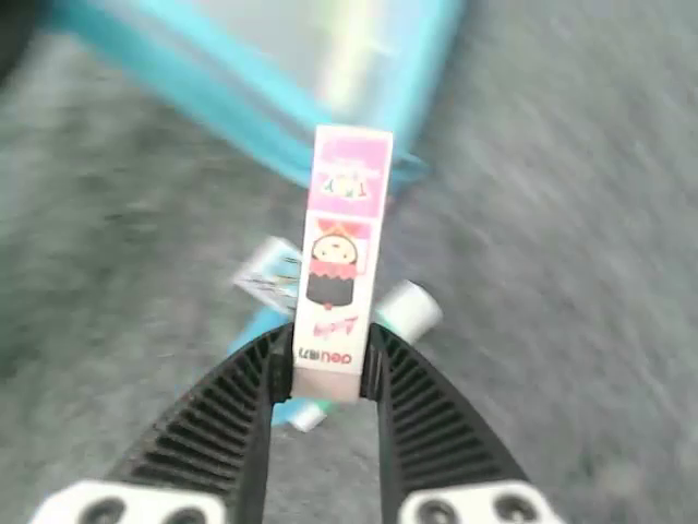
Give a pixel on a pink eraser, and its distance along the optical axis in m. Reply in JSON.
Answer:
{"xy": [344, 241], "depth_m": 0.118}

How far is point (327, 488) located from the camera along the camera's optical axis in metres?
0.224

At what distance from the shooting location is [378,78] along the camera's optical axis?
0.816 feet

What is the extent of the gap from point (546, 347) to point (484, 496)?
0.182m

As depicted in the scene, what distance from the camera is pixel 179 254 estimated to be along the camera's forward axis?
22.9 cm

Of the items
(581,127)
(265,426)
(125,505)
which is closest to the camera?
(125,505)

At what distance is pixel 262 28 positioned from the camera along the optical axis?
244 mm

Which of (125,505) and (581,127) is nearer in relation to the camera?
(125,505)

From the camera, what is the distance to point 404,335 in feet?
0.738

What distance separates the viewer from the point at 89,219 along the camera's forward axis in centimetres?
22.6

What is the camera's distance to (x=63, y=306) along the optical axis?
0.221 meters

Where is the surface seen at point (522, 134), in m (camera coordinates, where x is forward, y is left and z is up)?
(0.256, -0.085, 0.066)

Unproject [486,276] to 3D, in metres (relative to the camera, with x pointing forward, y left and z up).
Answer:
(0.243, -0.063, -0.007)

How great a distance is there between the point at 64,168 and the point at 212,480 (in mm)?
200

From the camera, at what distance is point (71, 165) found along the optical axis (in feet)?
0.748

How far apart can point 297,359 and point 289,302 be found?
0.356ft

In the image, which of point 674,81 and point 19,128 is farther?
point 674,81

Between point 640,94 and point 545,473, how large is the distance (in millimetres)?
203
